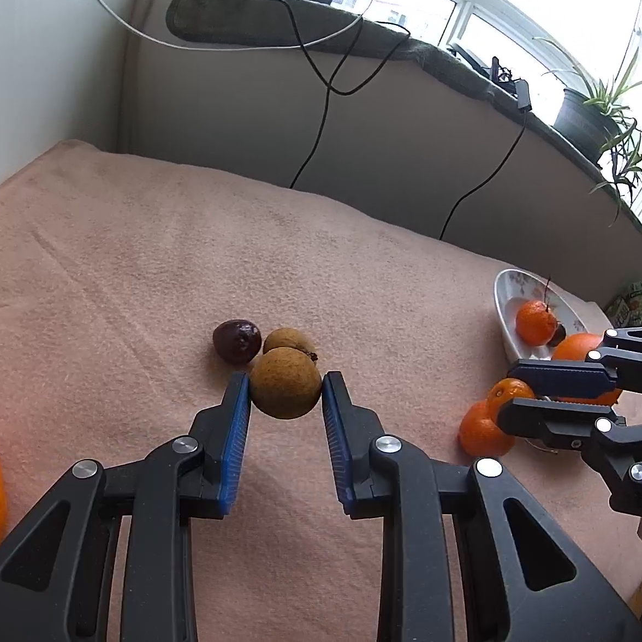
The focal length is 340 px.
<question>Pushing the large orange near column 479, row 436 away from the brown round fruit near column 285, row 379: left or right, camera view?</question>
<answer>right</answer>
<question>Keeping the brown round fruit near column 285, row 379 visible while masking the large orange near column 479, row 436, from which side of the image should a card slide in: right or left?</question>
<answer>right</answer>
<question>Pushing it away from the image centre, which direction does the pink towel near column 64, row 315 go: left or right?</question>
<answer>left</answer>
